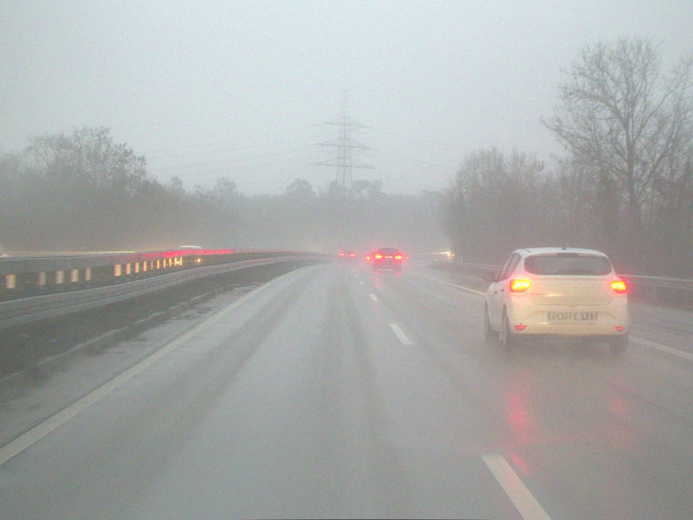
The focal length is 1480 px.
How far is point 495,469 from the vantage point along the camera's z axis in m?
9.87

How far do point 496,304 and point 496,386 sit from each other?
42.3 inches

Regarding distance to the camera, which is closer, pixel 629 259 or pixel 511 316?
pixel 629 259

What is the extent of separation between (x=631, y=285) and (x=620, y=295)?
0.20 metres

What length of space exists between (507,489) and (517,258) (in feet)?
35.0

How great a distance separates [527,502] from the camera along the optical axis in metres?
8.89

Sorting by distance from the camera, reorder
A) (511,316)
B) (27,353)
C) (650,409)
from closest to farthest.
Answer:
1. (27,353)
2. (650,409)
3. (511,316)

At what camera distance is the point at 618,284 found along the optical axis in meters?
19.3

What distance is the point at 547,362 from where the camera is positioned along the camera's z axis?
19.4m

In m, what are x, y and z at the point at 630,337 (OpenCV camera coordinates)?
(3.70, 1.00, 19.31)

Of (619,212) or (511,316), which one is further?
(511,316)

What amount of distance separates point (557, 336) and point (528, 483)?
10017mm

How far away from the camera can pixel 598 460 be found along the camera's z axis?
1922cm

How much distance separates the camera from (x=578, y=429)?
19.3 m

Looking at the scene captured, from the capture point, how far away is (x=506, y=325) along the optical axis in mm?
19537

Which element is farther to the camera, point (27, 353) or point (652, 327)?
point (652, 327)

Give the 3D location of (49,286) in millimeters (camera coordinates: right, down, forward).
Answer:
(-4099, 368, 20533)

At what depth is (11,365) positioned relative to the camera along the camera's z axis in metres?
15.5

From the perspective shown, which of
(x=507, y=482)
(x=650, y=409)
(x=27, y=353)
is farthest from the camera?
(x=650, y=409)

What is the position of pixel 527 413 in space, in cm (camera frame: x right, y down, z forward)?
(238, 199, 1944)

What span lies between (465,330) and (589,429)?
6.71 feet

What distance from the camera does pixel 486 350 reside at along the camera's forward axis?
1931cm

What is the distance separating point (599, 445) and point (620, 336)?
142 cm
